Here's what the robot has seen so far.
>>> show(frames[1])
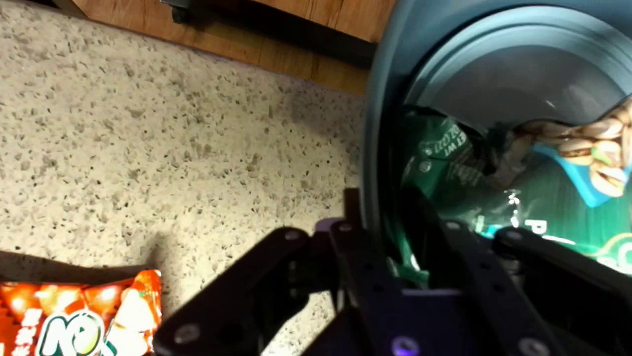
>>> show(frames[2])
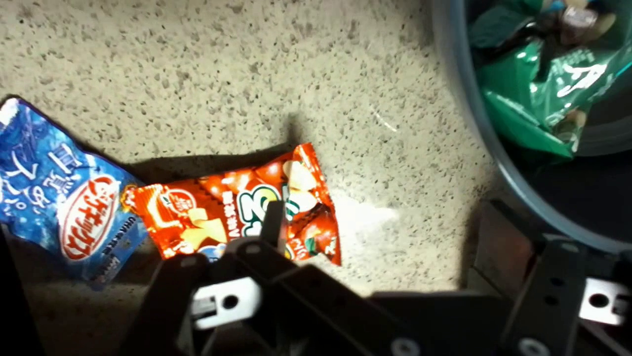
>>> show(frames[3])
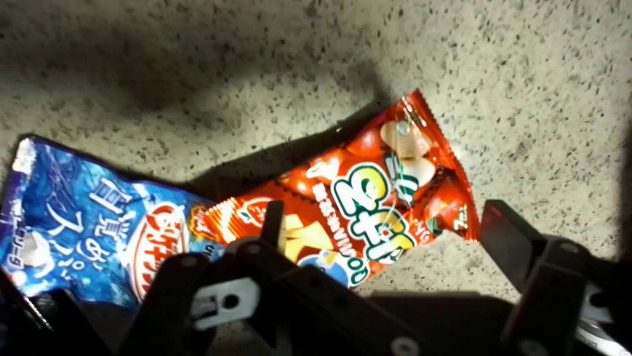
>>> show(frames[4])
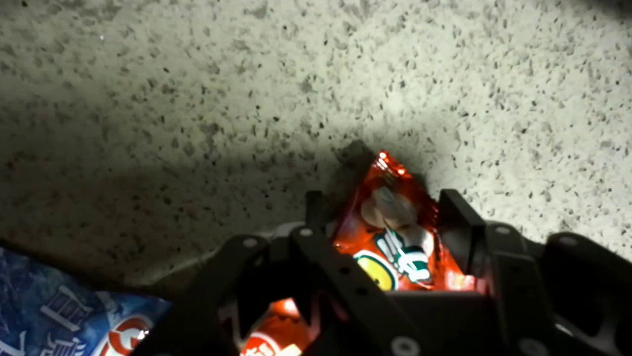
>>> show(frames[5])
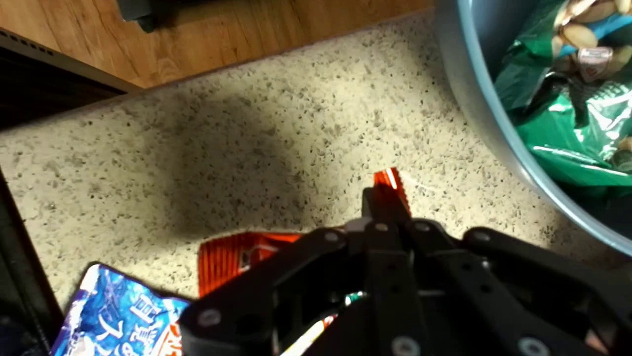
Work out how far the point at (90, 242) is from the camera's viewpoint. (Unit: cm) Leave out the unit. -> 25.3
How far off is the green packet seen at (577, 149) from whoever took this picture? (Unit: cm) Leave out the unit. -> 18.7
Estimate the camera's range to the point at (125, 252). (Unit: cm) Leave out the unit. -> 25.6
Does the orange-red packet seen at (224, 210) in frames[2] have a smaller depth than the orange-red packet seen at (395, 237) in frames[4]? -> No.
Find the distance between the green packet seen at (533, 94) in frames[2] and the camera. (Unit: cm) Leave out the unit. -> 18.2
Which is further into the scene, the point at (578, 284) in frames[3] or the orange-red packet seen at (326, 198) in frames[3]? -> orange-red packet seen at (326, 198) in frames[3]
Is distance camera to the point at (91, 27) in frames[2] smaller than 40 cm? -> Yes.
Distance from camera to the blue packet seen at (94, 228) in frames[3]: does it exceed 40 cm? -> No.
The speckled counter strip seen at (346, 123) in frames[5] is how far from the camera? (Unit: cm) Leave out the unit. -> 26.8
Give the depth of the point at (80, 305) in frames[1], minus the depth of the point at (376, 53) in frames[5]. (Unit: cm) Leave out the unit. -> -6.2
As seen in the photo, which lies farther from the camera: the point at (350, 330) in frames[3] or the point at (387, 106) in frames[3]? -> point at (387, 106) in frames[3]
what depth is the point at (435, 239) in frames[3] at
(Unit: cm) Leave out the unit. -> 24.1
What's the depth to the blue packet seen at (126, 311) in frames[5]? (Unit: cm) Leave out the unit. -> 24.9
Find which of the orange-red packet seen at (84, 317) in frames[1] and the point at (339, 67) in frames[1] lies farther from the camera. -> point at (339, 67) in frames[1]
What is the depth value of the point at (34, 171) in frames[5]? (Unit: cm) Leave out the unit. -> 24.5
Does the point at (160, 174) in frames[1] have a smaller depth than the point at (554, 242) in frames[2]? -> No.
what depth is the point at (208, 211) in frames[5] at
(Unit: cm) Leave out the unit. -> 26.1
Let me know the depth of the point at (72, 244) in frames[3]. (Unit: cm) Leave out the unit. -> 18.9
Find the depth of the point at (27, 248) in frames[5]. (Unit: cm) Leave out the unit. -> 24.8
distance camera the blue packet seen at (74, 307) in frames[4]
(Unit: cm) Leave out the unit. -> 15.3
